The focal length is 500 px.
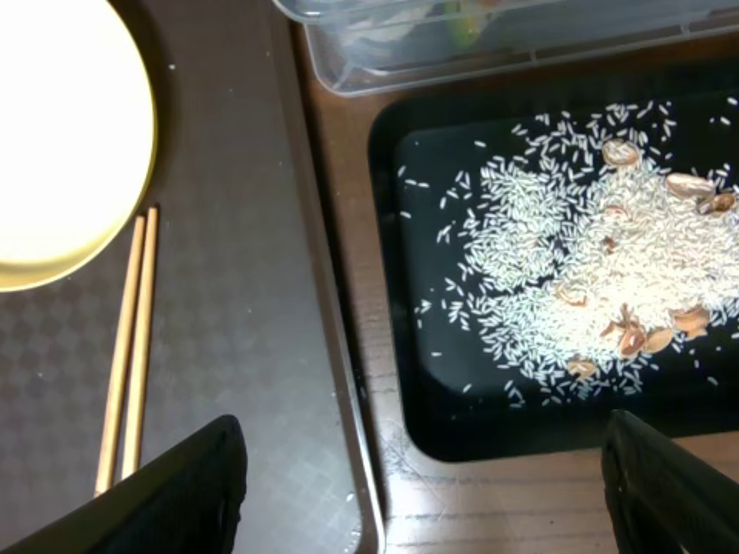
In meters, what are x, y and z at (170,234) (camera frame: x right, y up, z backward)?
(-0.115, 0.025, -0.301)

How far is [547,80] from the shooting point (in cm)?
26.4

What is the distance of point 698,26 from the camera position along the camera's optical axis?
9.81 inches

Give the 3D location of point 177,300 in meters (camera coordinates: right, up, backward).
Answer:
(-0.111, -0.014, -0.304)

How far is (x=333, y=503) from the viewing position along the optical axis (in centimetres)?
30.5

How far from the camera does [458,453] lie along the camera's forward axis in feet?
0.880

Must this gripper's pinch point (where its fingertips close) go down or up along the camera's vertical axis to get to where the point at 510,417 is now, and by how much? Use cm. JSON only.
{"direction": "down", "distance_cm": 4.8}

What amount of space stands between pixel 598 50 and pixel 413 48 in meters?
0.100

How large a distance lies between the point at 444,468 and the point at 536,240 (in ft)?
0.481

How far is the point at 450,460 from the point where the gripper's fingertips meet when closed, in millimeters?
180

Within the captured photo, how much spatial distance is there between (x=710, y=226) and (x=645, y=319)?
0.062 m

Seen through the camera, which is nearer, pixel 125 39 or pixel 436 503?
pixel 125 39

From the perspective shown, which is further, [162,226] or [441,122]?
[162,226]

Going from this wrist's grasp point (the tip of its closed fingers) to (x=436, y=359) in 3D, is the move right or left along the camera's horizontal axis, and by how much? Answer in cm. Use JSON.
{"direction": "right", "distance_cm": 3.1}

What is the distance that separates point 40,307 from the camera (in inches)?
12.37

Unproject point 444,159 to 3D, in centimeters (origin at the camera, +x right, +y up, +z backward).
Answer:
(4.3, 6.6, -27.8)

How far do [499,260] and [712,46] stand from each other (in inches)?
6.37

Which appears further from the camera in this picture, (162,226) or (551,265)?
(162,226)

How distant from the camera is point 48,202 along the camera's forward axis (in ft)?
1.000

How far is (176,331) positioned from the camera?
1.005 feet

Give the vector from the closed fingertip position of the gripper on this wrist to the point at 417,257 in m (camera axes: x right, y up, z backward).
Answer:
(0.020, 0.045, -0.191)

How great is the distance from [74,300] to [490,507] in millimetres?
278

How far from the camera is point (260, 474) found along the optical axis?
309 millimetres

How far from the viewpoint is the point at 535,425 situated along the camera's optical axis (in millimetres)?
280

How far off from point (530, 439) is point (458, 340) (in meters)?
0.067
